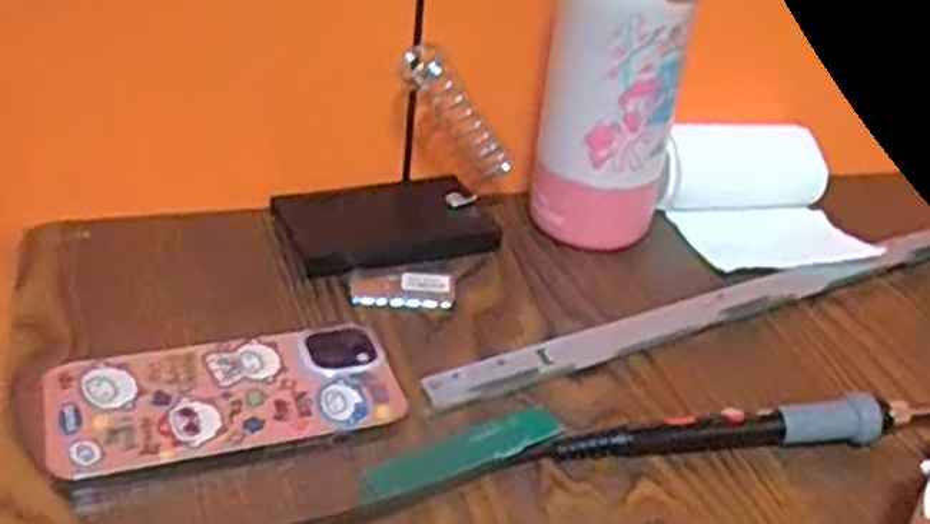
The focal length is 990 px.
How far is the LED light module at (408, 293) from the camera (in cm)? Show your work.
Edge pixels: (349, 290), (454, 290)
Actual size parallel to the image plane: about 5.4 cm
Size in the image = 454 - 349 = 105 px
Distance from the camera = focal length * actual size / size in the image = 990 * 5.4 / 105 = 50.9 cm
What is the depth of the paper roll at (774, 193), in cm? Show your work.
Edge pixels: (688, 244), (882, 247)
Actual size parallel to the image plane: about 11.3 cm
Size in the image = sqrt((882 - 688)^2 + (247 - 244)^2) = 194 px
Distance from the camera = focal length * actual size / size in the image = 990 * 11.3 / 194 = 57.7 cm
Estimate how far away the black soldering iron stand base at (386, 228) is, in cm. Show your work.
Edge pixels: (287, 239), (490, 214)
Actual size parallel to the image plane: about 11.3 cm
Size in the image = sqrt((490 - 287)^2 + (239 - 214)^2) = 205 px
Distance from the camera = focal length * actual size / size in the image = 990 * 11.3 / 205 = 54.6 cm
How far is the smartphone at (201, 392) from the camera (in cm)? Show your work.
Edge pixels: (43, 427), (392, 369)
Actual size parallel to the image plane: about 15.1 cm
Size in the image = sqrt((392 - 43)^2 + (427 - 369)^2) = 354 px
Distance from the camera = focal length * actual size / size in the image = 990 * 15.1 / 354 = 42.2 cm
